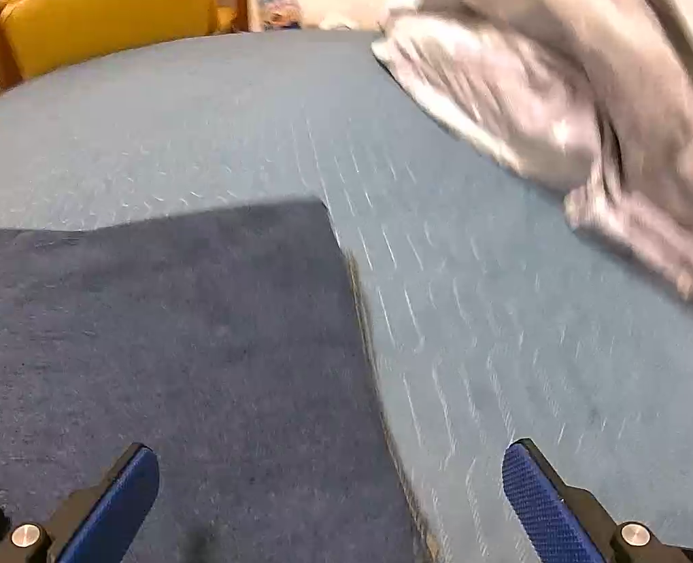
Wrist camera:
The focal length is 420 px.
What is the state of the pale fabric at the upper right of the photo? Crumpled and bunched up
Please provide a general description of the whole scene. A dark navy piece of fabric lies on a broad blue-grey surface with a pattern of light lines, and a pale greyish-pink cloth is at the upper right. Part of a yellow object is visible in the background at the upper left. Two gripper fingers with blue pads appear along the bottom edge.
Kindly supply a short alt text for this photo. A gripper with two fingers is positioned above cloth items on a patterned surface.
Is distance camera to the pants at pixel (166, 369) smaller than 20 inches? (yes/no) Yes
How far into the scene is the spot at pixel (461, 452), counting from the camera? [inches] 7.3 inches
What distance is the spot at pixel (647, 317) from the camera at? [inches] 10.7 inches
